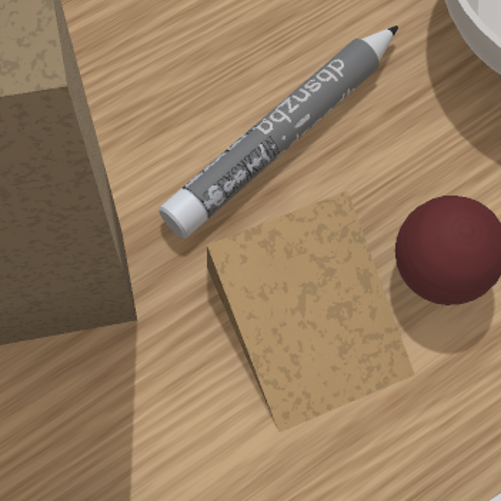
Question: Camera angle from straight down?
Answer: about 21 degrees

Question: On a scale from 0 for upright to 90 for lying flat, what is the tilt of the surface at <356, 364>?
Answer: about 71 degrees

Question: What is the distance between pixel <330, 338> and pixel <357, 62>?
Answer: about 113mm

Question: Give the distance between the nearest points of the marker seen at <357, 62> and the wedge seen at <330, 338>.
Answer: about 12mm

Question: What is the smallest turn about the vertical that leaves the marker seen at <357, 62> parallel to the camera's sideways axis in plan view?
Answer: about 45 degrees

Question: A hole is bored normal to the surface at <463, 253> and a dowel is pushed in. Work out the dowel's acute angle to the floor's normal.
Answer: about 24 degrees

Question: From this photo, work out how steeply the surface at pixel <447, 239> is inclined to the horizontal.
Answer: about 21 degrees

